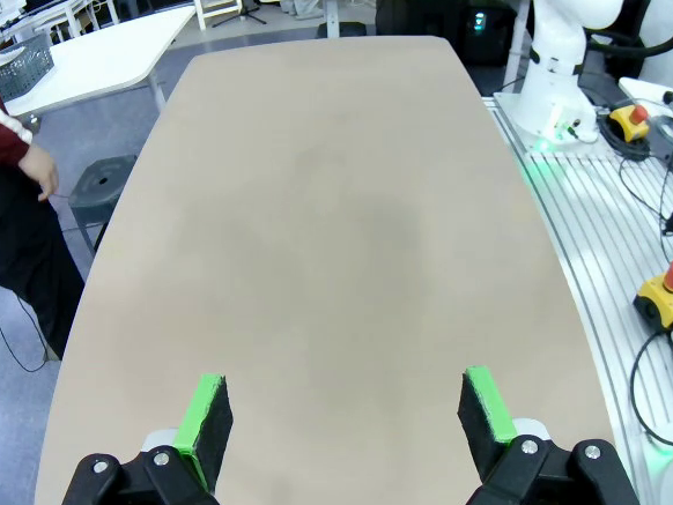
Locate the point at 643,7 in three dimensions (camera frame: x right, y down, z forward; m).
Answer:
(1.946, -1.597, 1.820)

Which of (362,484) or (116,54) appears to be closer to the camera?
(362,484)

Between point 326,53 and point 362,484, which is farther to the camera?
point 326,53

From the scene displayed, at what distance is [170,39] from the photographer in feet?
3.442

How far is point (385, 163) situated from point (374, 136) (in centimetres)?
6.8

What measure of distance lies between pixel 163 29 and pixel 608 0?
1187 millimetres

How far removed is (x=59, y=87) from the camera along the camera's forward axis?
93.9 cm

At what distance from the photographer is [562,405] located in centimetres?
35.1

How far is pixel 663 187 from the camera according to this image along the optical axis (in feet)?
2.316

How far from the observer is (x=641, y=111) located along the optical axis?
2.509 feet

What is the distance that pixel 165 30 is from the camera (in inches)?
43.06

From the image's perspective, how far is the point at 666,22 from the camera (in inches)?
71.81

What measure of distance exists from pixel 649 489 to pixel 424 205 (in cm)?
50.7

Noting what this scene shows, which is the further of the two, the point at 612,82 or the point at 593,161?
the point at 612,82

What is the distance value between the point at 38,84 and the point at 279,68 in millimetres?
832

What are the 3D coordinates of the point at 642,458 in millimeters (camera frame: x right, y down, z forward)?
(418, 278, 413)

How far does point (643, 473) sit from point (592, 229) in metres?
0.442

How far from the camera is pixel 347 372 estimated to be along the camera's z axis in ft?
1.295

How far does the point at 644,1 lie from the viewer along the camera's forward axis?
5.846 feet

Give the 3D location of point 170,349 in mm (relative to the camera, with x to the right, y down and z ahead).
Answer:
(-179, 103, 419)

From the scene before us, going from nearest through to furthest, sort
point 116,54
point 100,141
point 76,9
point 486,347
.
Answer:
1. point 486,347
2. point 116,54
3. point 100,141
4. point 76,9

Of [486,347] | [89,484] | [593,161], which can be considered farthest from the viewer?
[593,161]

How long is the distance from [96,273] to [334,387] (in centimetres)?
35.0
